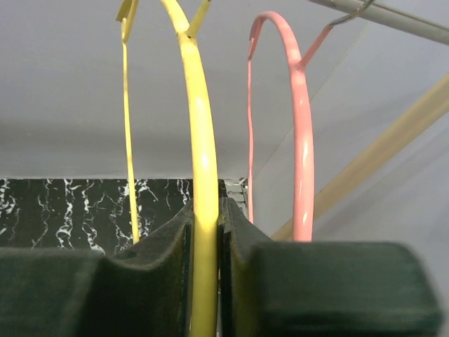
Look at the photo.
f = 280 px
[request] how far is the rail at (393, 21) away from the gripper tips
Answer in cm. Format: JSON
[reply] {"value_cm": 15.2}
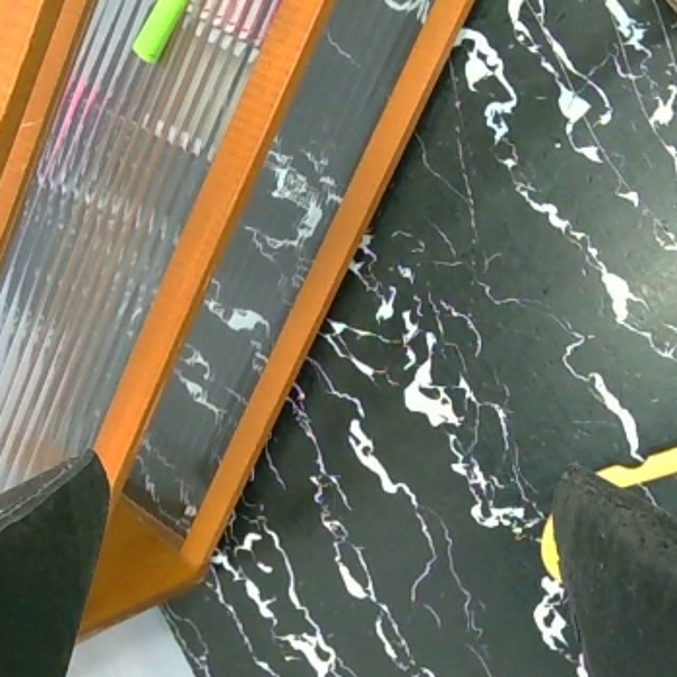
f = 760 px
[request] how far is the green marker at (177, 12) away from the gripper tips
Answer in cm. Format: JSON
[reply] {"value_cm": 27.6}
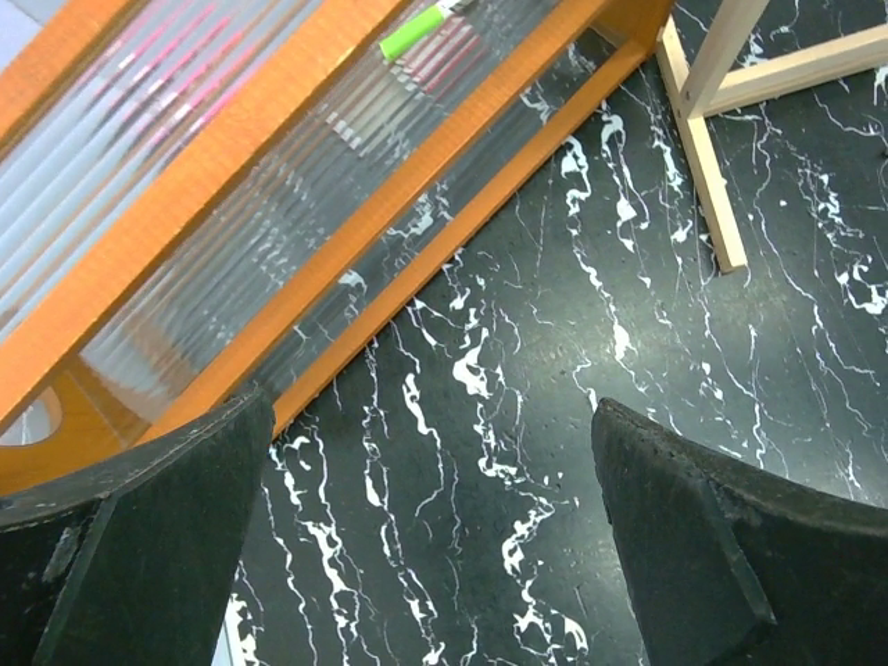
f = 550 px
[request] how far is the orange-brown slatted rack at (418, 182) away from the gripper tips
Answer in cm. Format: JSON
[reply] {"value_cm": 20.2}
